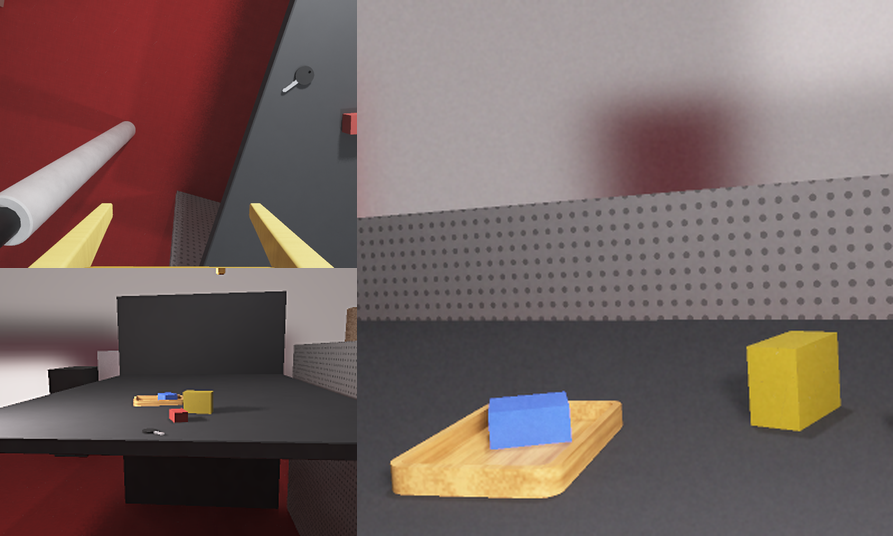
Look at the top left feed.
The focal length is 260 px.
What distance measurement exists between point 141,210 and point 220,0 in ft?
3.61

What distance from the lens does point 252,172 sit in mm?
414

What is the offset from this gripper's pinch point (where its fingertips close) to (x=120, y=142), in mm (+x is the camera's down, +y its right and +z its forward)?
(-15, -225, 822)

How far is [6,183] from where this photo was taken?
135.9 cm

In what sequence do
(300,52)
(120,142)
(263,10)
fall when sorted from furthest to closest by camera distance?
1. (263,10)
2. (120,142)
3. (300,52)

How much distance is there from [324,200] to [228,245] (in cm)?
17.5

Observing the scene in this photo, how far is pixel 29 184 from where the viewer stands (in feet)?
1.52

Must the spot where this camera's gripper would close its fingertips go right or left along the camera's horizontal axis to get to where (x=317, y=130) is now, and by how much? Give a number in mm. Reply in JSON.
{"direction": "right", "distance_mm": 213}

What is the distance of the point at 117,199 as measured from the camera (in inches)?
53.47

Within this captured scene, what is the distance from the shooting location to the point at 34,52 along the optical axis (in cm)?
123.0

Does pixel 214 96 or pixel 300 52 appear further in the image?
pixel 214 96

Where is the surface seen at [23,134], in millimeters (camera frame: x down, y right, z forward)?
(4, -786, 1307)

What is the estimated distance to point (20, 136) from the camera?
1310 mm

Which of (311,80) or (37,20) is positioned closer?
(311,80)

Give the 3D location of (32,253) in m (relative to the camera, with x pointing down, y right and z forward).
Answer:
(0.666, -0.815, 1.433)

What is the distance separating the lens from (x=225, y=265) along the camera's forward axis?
446mm

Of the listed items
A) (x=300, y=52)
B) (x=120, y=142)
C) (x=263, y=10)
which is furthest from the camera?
(x=263, y=10)

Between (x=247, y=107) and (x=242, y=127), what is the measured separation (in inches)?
3.97

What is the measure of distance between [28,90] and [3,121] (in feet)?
0.69

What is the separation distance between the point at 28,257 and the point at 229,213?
147.5cm

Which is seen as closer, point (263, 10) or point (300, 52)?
point (300, 52)

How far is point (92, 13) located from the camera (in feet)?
3.90

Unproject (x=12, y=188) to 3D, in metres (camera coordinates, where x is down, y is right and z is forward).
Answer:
(0.094, -0.284, 0.440)

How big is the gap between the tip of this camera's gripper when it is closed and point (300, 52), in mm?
326

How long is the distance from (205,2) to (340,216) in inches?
41.52

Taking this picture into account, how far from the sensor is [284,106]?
39.3 centimetres
